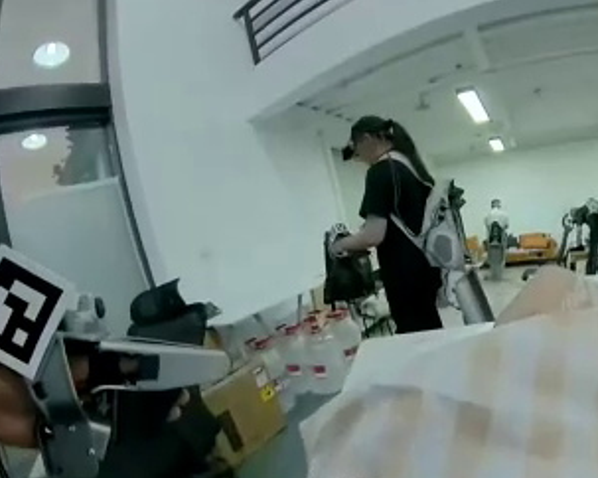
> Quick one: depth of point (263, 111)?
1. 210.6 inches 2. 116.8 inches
2. 116.8 inches
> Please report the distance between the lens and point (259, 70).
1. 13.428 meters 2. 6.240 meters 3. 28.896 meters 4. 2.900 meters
4. 2.900 meters
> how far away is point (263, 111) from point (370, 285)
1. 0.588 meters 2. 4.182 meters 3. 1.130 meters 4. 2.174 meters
4. 2.174 meters
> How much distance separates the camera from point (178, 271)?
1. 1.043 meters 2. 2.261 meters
2. 2.261 meters
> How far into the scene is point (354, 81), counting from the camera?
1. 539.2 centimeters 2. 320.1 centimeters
2. 320.1 centimeters
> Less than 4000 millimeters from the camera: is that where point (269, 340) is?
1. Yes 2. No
1. Yes
